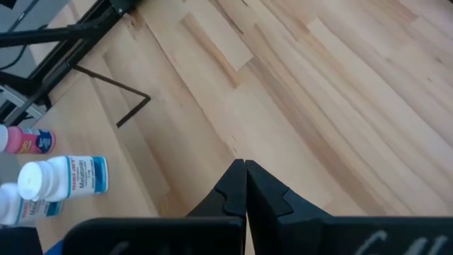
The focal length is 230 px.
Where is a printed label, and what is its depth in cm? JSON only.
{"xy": [87, 167], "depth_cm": 28.1}
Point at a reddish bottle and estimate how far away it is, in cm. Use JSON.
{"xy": [23, 141], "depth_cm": 31.3}
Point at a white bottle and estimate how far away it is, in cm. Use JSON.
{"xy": [61, 178], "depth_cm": 25.1}
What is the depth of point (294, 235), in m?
0.05
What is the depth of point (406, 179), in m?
0.31
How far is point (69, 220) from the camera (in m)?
0.32
